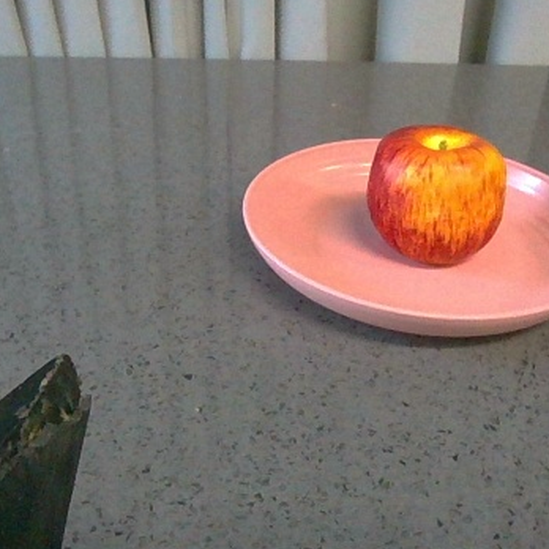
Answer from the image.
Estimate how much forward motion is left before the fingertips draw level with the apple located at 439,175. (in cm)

Roughly 19.7 cm

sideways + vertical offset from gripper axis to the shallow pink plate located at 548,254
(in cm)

Right: 13.9 cm; down: 11.1 cm

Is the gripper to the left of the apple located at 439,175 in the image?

Yes

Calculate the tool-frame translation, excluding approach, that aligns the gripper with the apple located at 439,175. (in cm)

Right: 7.0 cm; down: 5.8 cm

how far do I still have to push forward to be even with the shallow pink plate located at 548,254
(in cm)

Roughly 21.0 cm

